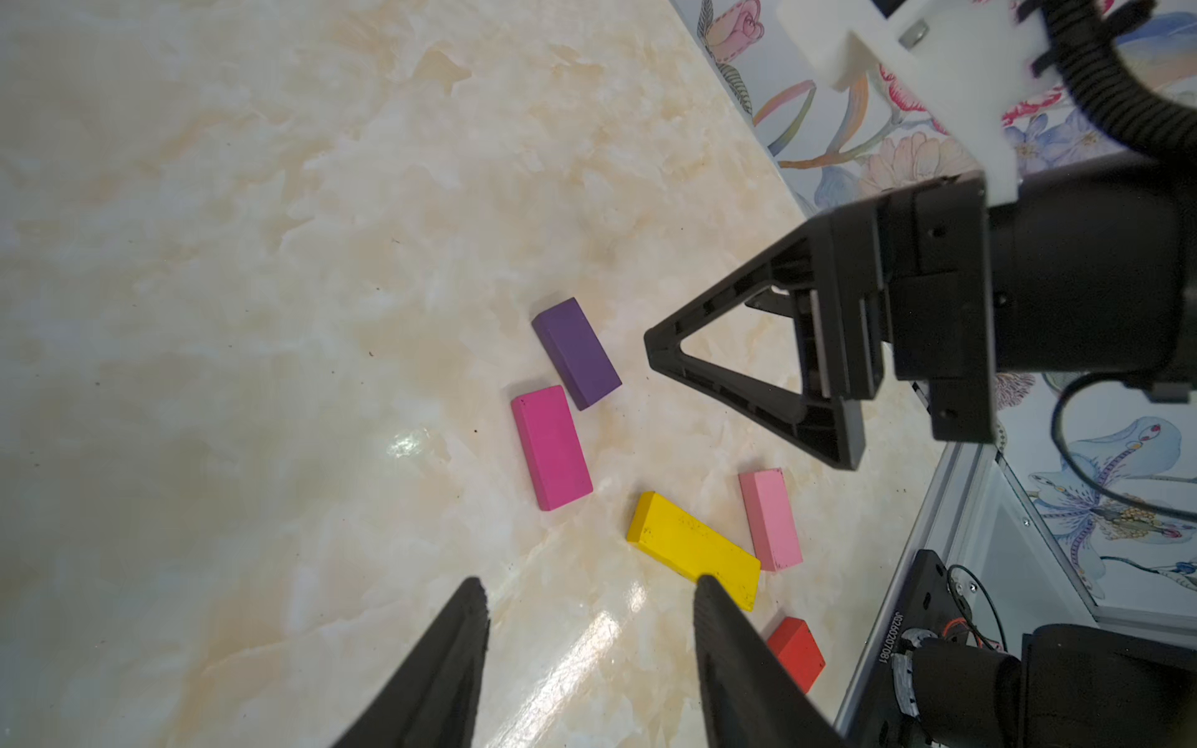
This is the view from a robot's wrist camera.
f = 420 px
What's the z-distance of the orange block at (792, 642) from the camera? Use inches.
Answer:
about 10.5 in
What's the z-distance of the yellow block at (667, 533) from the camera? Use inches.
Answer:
about 9.7 in
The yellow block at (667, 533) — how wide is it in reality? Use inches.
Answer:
about 1.2 in
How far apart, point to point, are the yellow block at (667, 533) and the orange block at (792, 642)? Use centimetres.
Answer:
about 11.3 cm
